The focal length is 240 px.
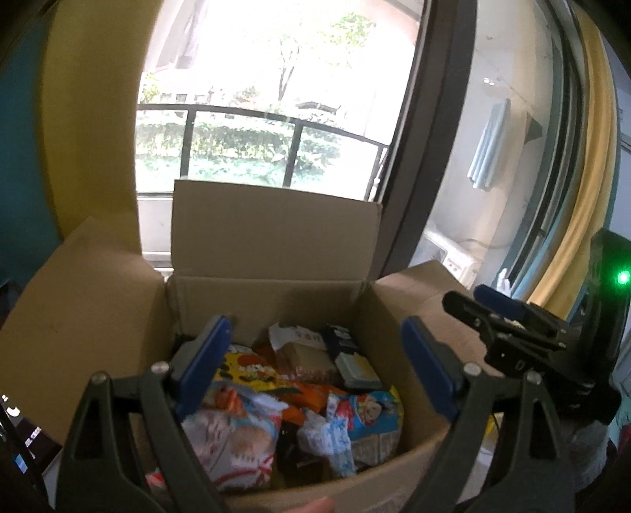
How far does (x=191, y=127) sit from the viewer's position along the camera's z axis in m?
1.259

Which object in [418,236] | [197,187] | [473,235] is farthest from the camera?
[473,235]

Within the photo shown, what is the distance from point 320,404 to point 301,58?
1.793 m

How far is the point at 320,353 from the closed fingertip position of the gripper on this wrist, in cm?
19.5

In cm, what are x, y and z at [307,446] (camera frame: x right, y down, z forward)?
(-0.5, 16.8, 16.4)

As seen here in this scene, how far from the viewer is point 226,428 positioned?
0.104 m

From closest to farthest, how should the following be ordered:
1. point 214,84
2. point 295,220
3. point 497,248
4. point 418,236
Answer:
1. point 295,220
2. point 418,236
3. point 214,84
4. point 497,248

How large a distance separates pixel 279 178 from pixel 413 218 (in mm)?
1505

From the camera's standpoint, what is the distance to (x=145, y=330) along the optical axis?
0.170 m

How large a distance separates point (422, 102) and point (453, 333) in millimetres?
304

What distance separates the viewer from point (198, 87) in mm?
1132

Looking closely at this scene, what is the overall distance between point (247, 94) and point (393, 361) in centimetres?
164.5

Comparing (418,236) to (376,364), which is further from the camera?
(418,236)

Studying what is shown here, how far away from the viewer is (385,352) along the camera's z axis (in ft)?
0.938

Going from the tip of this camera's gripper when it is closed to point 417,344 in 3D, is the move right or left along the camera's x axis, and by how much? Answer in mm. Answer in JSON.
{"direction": "right", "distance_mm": 45}

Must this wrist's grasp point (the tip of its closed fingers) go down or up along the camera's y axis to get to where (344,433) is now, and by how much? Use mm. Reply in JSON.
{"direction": "down", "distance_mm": 121}

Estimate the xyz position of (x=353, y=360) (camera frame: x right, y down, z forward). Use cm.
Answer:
(5.1, 13.7, 29.2)

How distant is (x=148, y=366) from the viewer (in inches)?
6.03

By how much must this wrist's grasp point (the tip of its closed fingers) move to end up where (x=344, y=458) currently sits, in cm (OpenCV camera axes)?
(2.6, 13.7, 1.9)

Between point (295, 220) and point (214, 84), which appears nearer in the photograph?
point (295, 220)

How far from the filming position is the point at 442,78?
0.225m

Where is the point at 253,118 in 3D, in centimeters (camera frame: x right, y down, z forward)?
(-40.2, -91.1, 139.0)

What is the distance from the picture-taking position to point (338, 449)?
0.154 metres

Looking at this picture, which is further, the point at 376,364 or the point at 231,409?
the point at 376,364

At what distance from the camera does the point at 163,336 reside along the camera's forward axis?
0.212 m

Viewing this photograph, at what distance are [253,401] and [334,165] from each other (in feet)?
5.990

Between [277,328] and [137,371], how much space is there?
8.06 inches
